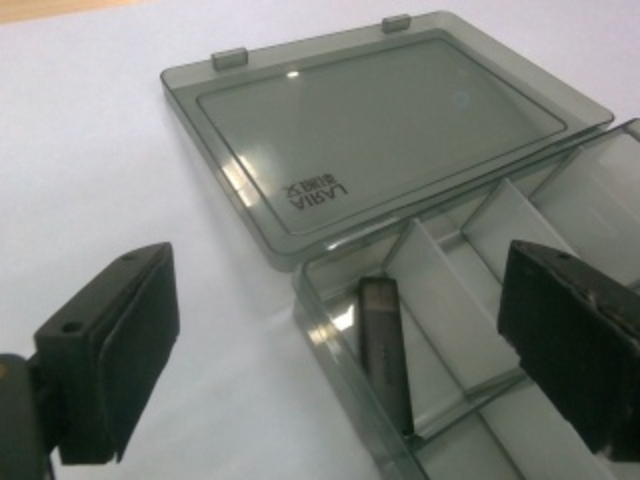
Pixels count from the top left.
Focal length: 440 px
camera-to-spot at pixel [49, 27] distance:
9.4 in
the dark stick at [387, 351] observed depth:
6.6 in
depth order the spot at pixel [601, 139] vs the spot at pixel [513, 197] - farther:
the spot at pixel [601, 139]
